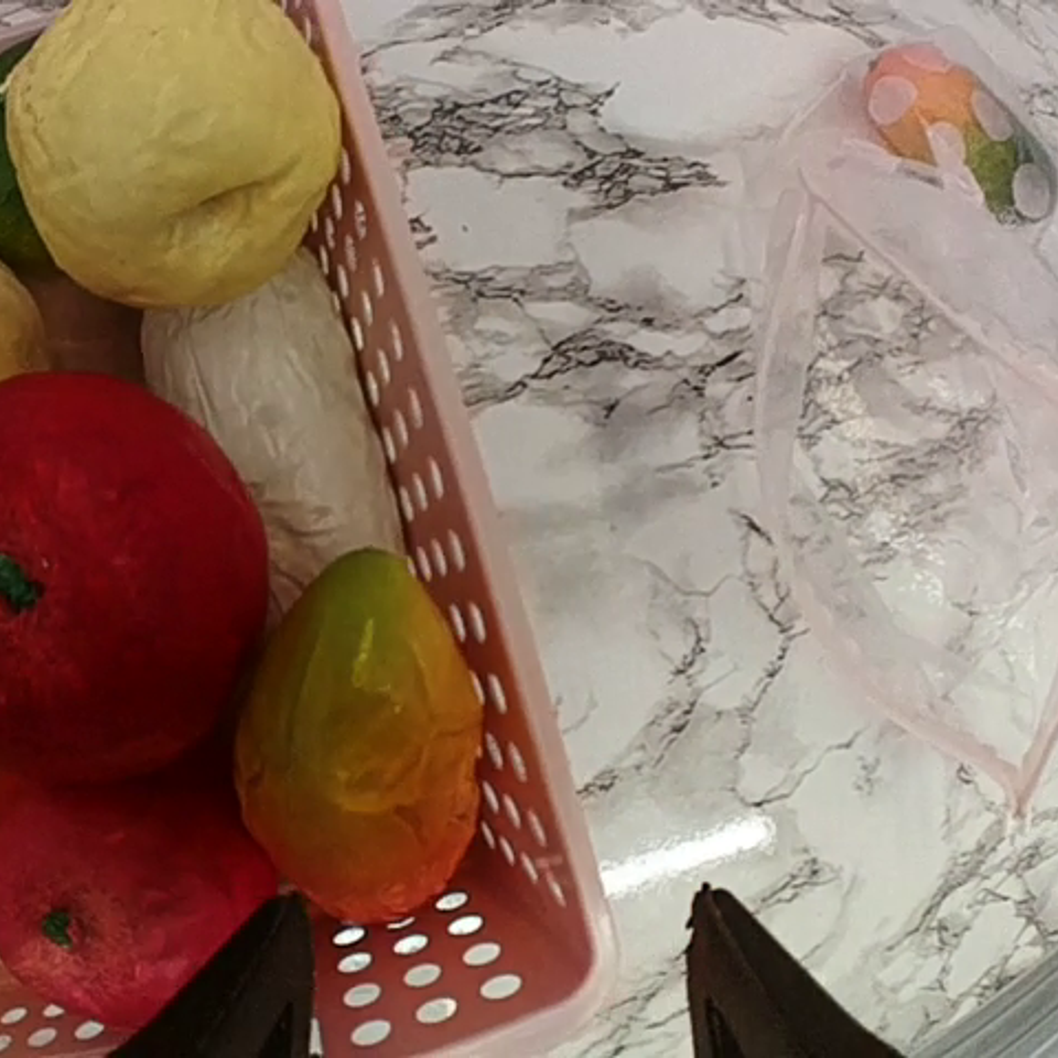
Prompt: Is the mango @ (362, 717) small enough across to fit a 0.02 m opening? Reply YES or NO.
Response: NO

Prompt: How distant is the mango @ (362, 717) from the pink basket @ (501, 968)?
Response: It's about 3.0 in.

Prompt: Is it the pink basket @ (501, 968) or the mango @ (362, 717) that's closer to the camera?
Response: It looks like the mango is nearer.

